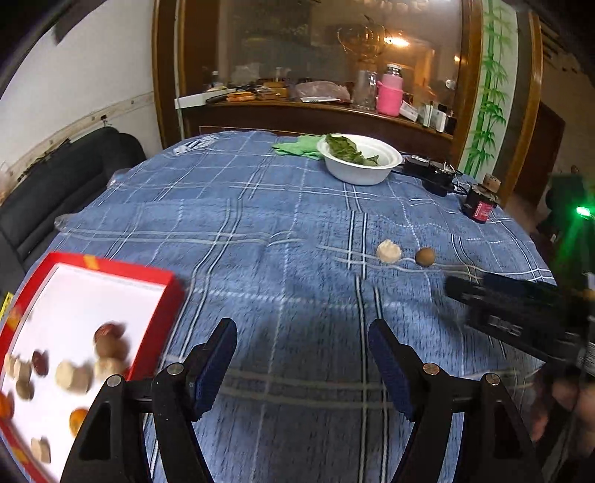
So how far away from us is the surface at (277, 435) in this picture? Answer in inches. 4.6 in
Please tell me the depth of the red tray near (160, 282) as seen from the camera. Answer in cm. 18.2 cm
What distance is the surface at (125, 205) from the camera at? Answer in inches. 11.5 in
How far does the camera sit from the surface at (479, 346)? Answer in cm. 15.7 cm
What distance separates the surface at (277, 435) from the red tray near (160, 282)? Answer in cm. 16.0 cm
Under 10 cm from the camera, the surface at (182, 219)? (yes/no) no
